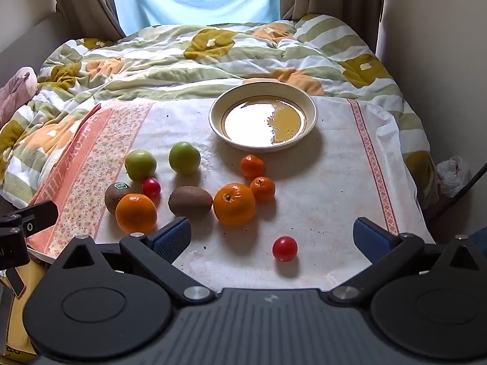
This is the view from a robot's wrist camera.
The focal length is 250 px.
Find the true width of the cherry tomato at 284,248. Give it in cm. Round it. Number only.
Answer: 3
